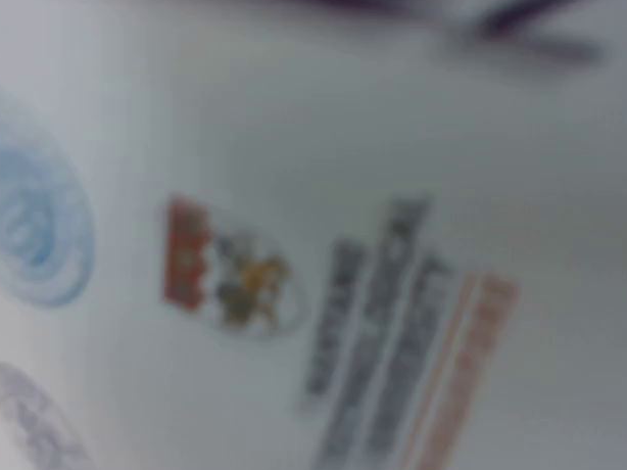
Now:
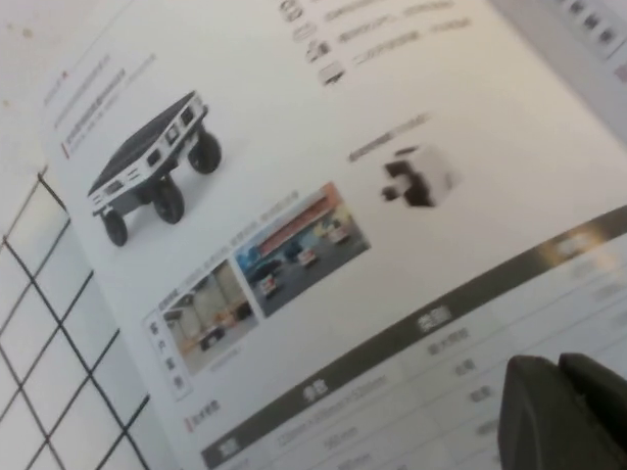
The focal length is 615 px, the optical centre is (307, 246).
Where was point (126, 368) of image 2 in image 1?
out of view
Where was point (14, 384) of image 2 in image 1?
out of view
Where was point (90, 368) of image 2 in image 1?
out of view
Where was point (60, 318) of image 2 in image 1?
out of view
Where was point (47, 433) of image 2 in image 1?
out of view
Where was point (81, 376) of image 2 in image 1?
out of view
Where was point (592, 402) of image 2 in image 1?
on the gripper
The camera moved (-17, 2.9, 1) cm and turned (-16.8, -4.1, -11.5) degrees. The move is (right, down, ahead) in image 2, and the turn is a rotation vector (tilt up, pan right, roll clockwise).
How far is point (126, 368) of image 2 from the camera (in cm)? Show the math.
Same point in image 1: out of view, so can't triangulate
Depth: about 36.2 cm
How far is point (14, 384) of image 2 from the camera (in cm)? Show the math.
Same point in image 1: out of view, so can't triangulate
Depth: about 41.8 cm
